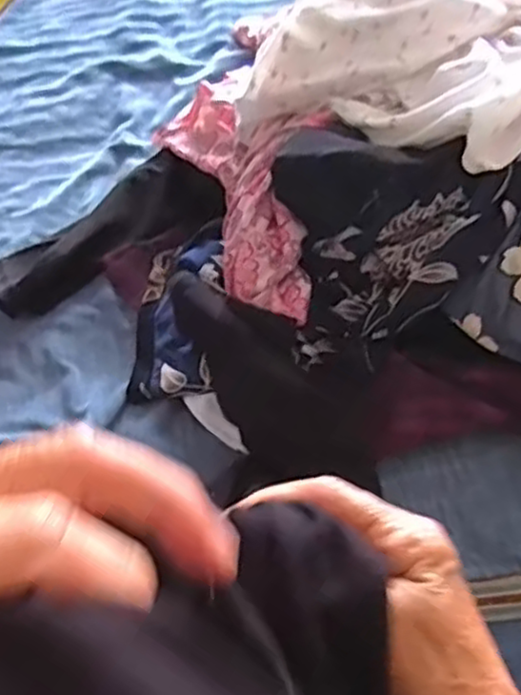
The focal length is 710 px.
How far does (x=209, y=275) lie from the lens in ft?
1.72

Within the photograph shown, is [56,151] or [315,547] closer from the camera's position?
[315,547]

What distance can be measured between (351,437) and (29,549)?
1.061 feet

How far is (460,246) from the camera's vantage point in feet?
1.47

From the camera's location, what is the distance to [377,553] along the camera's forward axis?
0.26 m

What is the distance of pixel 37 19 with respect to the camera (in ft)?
2.73

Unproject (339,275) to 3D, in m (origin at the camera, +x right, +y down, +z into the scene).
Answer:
(0.052, -0.043, 0.503)

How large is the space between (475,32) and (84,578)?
18.42 inches

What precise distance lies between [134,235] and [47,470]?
0.45 meters

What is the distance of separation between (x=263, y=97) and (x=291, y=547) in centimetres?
37.2

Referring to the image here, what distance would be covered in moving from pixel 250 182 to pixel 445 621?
35.0cm

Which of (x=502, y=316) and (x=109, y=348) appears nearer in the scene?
(x=502, y=316)

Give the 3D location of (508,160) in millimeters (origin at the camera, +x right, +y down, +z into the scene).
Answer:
(143, -102, 457)

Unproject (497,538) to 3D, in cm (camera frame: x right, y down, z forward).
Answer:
(14.8, 12.1, 43.7)

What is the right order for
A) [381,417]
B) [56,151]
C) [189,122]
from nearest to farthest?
[381,417] < [189,122] < [56,151]

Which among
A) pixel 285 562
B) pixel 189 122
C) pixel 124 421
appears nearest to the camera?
pixel 285 562

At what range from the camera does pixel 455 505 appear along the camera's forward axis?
44.8 cm

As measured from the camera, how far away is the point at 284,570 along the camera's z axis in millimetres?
239

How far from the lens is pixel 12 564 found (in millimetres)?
135

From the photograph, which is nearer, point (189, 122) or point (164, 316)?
point (164, 316)

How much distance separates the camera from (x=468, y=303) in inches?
18.20

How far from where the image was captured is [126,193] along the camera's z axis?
61.2 cm

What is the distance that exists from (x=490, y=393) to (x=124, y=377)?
257mm
